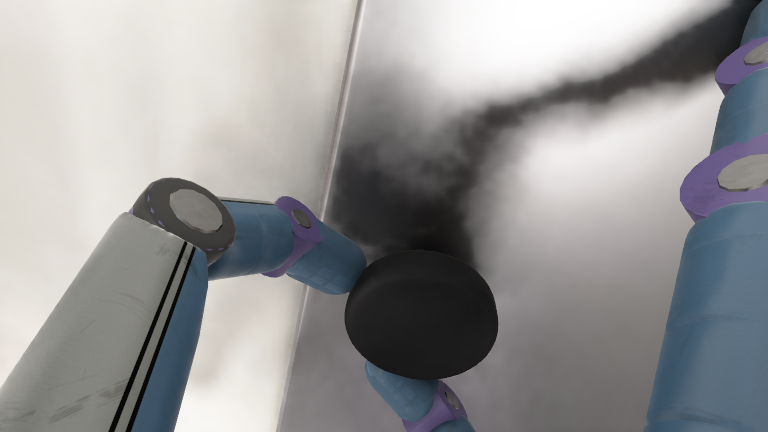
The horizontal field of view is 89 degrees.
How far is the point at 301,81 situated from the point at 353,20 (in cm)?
2.8

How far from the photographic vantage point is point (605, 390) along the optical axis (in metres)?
0.189

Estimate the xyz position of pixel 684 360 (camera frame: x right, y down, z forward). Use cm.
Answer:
(4.2, 2.0, 5.5)

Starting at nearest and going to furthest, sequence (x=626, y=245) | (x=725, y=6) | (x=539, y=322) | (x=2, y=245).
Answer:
1. (x=725, y=6)
2. (x=626, y=245)
3. (x=539, y=322)
4. (x=2, y=245)

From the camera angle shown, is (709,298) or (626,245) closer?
(709,298)

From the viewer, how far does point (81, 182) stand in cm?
17.5

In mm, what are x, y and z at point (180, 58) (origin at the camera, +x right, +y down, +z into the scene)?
(-74, -57, 142)

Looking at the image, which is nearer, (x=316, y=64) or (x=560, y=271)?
(x=316, y=64)

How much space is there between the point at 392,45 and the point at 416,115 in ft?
0.077

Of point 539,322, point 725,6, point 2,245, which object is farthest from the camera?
point 2,245

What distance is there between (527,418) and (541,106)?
0.164 metres

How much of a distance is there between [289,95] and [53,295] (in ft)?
0.608

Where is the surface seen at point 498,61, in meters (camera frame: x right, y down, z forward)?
(0.036, -0.048, 0.123)

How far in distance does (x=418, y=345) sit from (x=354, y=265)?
38mm

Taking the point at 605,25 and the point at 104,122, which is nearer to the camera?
the point at 605,25

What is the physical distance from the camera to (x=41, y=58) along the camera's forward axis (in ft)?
0.487

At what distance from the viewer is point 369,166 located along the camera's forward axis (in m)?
0.146

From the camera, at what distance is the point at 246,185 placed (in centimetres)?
16.5

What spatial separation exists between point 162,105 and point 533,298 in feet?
0.554

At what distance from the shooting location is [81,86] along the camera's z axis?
0.152m

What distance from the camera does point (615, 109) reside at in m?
0.125

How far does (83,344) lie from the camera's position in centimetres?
5.6

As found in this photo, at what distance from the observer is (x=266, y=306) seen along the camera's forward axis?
200 millimetres
